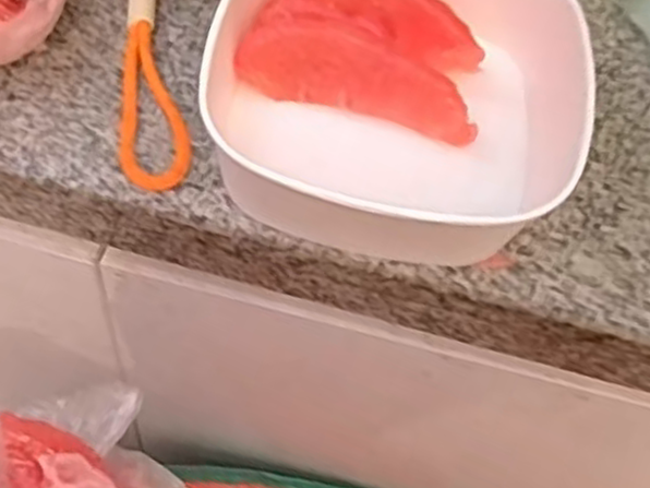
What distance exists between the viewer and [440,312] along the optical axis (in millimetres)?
369

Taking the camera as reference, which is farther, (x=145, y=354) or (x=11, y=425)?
(x=145, y=354)

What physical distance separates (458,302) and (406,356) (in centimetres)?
8.4

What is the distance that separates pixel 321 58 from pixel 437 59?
0.061 metres

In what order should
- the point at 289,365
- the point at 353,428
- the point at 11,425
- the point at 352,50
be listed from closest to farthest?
the point at 11,425
the point at 352,50
the point at 289,365
the point at 353,428

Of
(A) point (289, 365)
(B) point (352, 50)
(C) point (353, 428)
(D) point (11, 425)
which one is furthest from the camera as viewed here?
(C) point (353, 428)

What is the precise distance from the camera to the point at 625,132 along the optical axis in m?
0.408

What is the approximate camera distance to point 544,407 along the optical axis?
17.66 inches

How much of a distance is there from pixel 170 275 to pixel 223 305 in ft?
0.107

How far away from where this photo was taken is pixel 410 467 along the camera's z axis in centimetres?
57.2

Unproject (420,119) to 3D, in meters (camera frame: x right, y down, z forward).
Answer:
(0.043, -0.058, 0.368)

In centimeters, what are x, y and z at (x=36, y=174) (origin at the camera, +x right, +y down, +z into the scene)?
(-13.5, -3.2, 35.4)

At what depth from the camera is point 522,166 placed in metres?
0.383

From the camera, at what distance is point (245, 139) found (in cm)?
36.7

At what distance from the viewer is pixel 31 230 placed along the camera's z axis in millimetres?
413

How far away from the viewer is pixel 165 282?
0.414 m

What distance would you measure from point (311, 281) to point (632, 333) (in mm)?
139

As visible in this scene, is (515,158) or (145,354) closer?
(515,158)

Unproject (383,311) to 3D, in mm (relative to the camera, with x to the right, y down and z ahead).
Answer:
(26, 32, 378)

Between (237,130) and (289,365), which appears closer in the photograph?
(237,130)

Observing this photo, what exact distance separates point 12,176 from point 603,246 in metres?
0.274

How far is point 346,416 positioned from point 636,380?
0.204 metres

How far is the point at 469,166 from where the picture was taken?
14.94 inches
